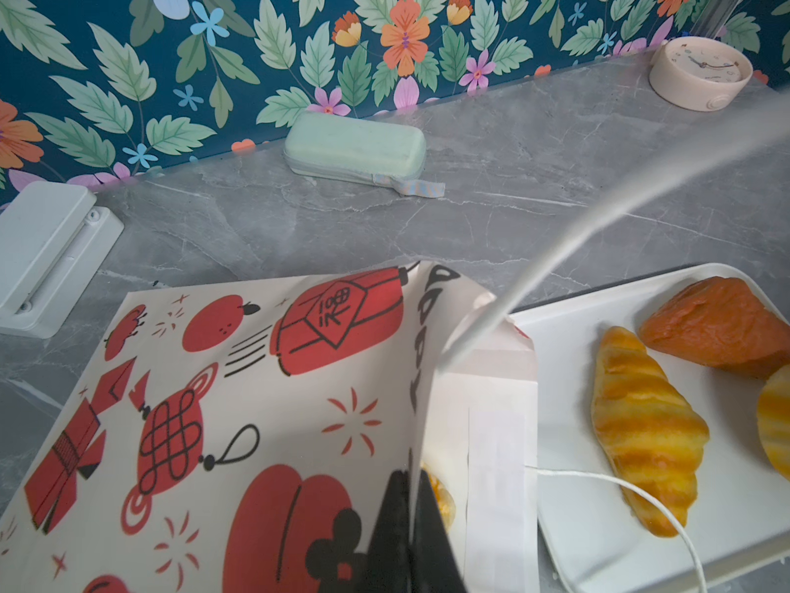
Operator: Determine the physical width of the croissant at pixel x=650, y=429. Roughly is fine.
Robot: The real width of the croissant at pixel x=650, y=429 is roughly 3 inches.
